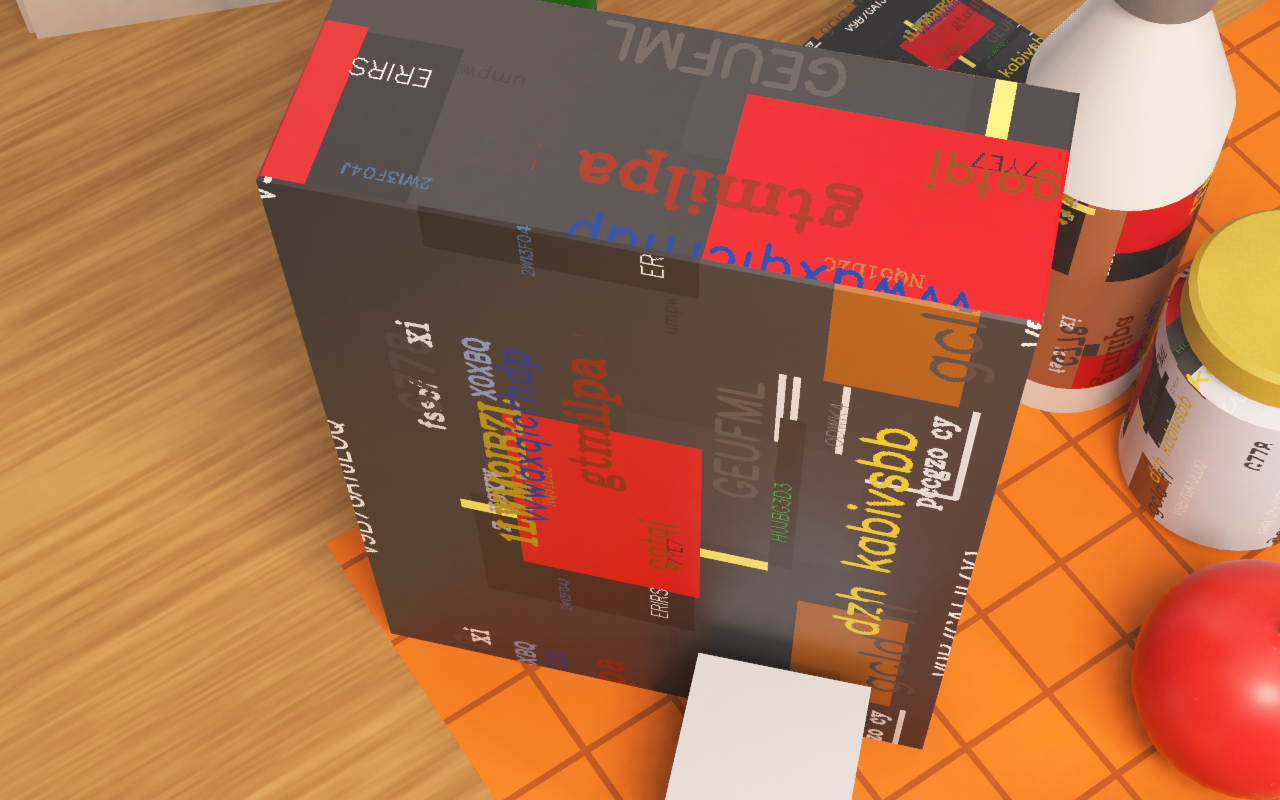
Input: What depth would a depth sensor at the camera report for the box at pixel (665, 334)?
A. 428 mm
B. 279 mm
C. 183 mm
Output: A
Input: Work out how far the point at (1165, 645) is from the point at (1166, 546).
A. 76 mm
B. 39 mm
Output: A
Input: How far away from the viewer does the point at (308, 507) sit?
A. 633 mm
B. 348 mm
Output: A
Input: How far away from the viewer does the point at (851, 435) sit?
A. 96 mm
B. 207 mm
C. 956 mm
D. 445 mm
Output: D
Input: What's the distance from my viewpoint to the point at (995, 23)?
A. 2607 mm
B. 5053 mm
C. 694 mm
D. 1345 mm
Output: C
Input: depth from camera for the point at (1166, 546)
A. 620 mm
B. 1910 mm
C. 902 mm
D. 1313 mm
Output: A
